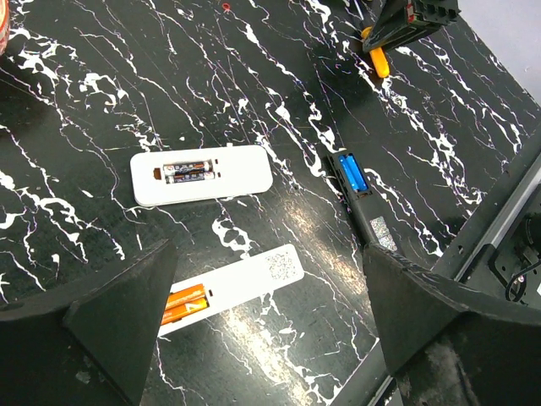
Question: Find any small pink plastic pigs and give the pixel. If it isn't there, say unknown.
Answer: unknown

Question: Work out how far left or right the black remote at column 365, row 204 is from the claw. Use inches. Round it. Spell it out. If it isn't there, say unknown.
Answer: Four inches to the right.

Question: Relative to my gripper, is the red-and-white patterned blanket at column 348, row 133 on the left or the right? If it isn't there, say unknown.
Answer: unknown

Question: Give the pixel coordinates of any orange batteries. If it isn't there, say unknown.
Answer: column 187, row 307

